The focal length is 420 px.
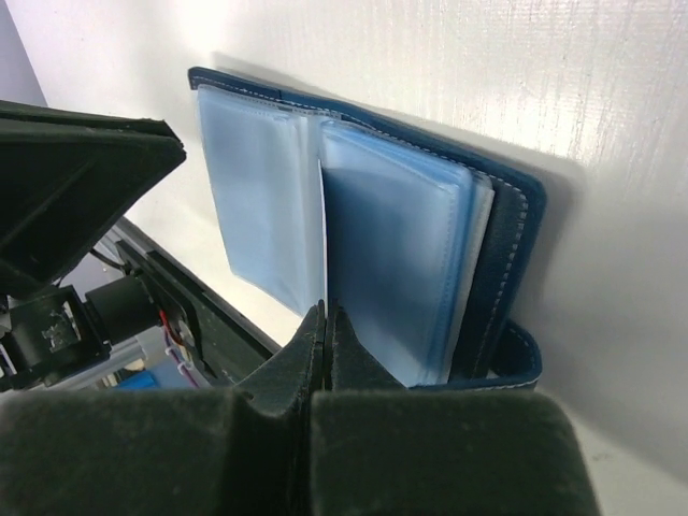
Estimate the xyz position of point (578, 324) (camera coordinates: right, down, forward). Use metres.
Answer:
(0.060, 0.017, 0.109)

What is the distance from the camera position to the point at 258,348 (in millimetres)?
296

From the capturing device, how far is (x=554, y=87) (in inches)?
3.58

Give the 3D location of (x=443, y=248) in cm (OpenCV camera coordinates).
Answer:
(2.7, -0.3, 11.7)

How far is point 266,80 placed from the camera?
0.546 ft

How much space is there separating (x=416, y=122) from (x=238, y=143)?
8.4cm

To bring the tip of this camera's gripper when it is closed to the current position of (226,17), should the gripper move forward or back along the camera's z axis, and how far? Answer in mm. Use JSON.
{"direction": "forward", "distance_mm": 22}

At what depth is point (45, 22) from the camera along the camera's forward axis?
0.383m

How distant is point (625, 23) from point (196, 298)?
0.342 metres

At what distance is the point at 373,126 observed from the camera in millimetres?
131

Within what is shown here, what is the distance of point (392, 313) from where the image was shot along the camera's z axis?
14.4 cm

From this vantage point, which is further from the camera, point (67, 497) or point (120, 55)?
point (120, 55)

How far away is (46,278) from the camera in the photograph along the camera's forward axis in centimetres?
16.4

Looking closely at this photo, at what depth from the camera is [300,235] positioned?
16.9 cm

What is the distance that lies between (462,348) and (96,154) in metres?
0.153

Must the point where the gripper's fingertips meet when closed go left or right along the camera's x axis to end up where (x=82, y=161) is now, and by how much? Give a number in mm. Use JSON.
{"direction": "left", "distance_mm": 95}

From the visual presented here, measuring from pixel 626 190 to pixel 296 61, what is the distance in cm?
11.3

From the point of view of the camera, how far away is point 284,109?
15.3 centimetres

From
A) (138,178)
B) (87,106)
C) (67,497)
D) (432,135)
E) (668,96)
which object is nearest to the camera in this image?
(67,497)

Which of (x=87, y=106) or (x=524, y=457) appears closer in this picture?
(x=524, y=457)

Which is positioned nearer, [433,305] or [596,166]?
[596,166]

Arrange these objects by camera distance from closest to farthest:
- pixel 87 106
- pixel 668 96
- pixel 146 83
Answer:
1. pixel 668 96
2. pixel 146 83
3. pixel 87 106

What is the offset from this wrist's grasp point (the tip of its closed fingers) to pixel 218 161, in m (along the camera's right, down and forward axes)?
(-0.052, -0.064, 0.041)

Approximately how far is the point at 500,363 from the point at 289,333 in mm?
143

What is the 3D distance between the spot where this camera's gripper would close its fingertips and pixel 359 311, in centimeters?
1.3

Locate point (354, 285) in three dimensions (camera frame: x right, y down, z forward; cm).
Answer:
(0.3, 0.9, 15.4)

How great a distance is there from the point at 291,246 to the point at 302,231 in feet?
0.042
